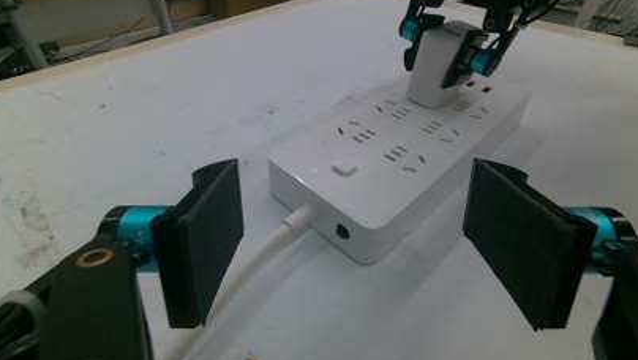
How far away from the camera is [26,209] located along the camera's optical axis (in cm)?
21.2

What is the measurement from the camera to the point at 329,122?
0.770ft

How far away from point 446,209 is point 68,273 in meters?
0.199

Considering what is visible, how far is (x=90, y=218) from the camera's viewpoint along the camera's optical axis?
0.206m

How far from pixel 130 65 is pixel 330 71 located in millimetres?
215

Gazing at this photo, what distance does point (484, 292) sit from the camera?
17.3 centimetres

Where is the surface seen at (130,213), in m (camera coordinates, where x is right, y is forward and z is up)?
(-0.045, 0.082, -0.008)

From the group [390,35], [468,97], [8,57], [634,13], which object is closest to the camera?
[468,97]

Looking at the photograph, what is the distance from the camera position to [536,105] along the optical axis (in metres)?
0.323

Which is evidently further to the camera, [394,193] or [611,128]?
[611,128]

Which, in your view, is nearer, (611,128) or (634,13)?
(611,128)

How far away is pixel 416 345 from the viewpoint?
15.3 cm

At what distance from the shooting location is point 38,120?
0.286 meters

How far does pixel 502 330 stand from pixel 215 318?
5.29 inches

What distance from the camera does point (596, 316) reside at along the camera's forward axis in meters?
0.165

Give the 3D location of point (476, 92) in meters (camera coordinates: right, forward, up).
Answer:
(0.127, 0.274, 0.071)

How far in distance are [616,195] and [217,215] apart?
10.70 inches

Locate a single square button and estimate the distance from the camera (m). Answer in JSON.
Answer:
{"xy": [345, 168], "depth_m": 0.194}
